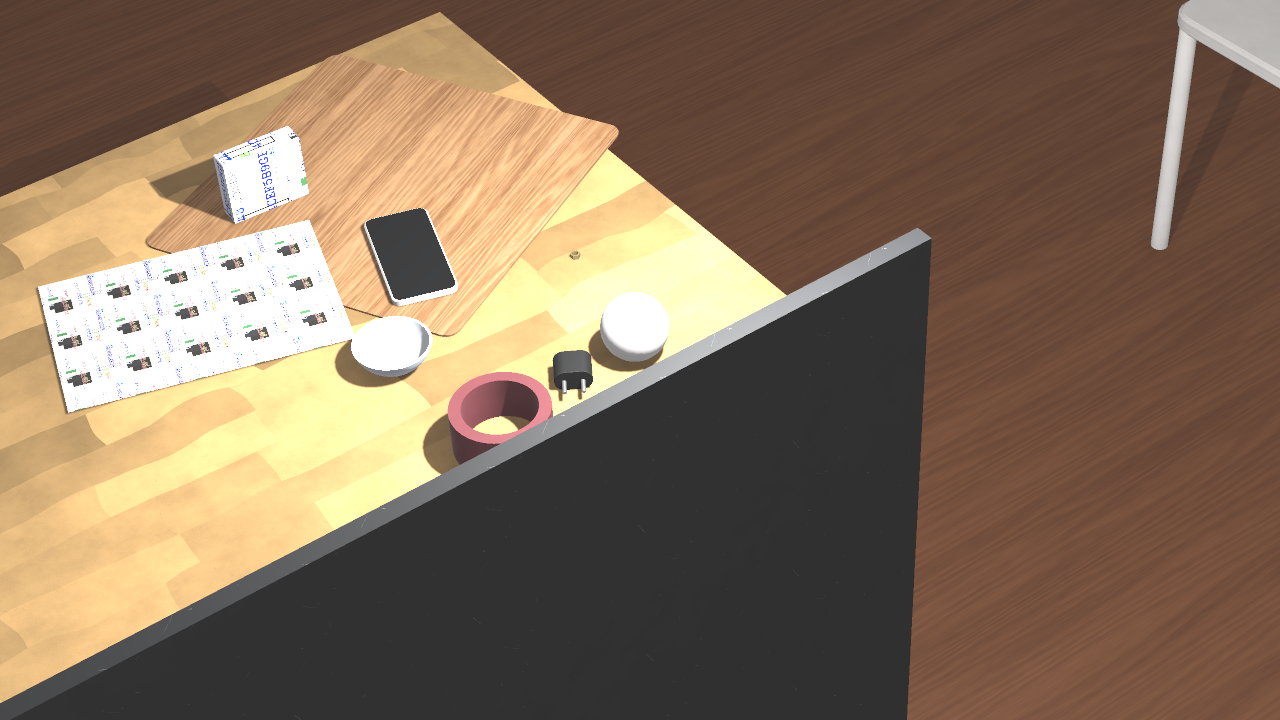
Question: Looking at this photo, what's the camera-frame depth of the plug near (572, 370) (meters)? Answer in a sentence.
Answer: Relative to the camera, the plug near (572, 370) sits at a depth of 2.28 m.

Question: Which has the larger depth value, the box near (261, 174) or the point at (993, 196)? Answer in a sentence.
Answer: When the box near (261, 174) and the point at (993, 196) are compared by camera distance, the farther is the point at (993, 196).

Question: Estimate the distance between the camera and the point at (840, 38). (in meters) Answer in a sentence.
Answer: The estimated depth of the point at (840, 38) from the camera is 4.32 m.

